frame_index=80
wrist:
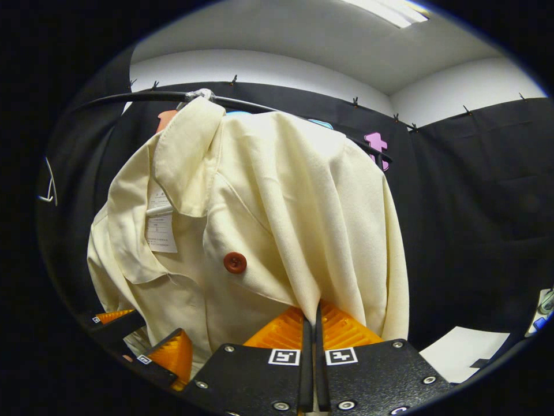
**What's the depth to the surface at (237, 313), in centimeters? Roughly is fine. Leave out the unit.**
14

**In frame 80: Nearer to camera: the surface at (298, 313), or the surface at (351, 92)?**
surface at (298, 313)

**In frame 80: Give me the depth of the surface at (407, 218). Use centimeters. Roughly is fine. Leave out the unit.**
98

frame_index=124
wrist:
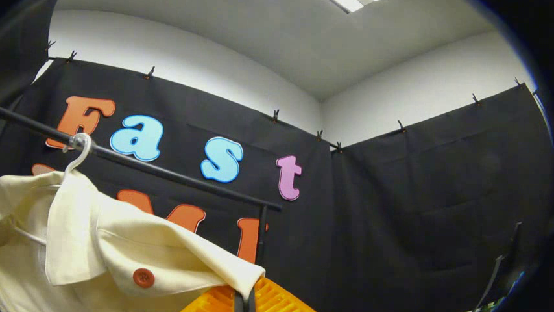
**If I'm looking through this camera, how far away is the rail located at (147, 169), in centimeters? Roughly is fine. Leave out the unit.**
30

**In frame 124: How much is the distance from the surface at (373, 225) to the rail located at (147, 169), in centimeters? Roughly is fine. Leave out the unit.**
130

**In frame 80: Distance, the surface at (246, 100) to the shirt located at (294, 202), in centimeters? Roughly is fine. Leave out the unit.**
103

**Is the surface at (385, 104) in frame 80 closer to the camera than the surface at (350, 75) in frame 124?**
Yes

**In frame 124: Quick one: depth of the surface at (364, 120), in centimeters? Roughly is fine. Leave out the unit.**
213

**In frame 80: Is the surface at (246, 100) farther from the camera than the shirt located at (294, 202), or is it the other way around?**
surface at (246, 100)

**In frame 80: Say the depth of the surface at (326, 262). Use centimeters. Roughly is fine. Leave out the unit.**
11

